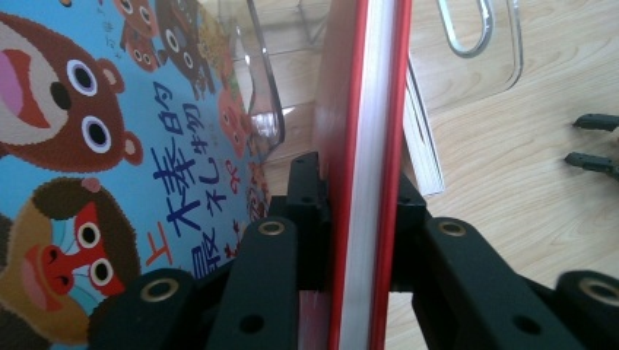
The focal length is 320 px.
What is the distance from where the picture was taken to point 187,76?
0.178 metres

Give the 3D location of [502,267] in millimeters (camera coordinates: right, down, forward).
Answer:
(37, 18, 60)

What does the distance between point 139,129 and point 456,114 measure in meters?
0.339

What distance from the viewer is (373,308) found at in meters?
0.073

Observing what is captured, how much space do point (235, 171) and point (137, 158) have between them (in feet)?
0.337

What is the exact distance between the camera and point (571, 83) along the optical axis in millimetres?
413

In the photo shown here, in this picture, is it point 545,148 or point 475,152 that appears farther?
point 545,148

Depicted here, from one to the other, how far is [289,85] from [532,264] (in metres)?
0.354

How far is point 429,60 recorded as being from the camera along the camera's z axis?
357 millimetres

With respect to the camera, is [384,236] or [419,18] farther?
[419,18]

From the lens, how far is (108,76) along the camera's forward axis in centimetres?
11.1

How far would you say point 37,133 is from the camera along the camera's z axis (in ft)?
0.260

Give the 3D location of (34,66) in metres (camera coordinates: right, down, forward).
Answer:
(-0.073, -0.029, 0.083)

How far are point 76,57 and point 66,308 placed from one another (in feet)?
0.244

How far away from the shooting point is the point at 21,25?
0.272 feet

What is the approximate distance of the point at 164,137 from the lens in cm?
13.7

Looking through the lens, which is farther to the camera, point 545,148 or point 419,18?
point 545,148
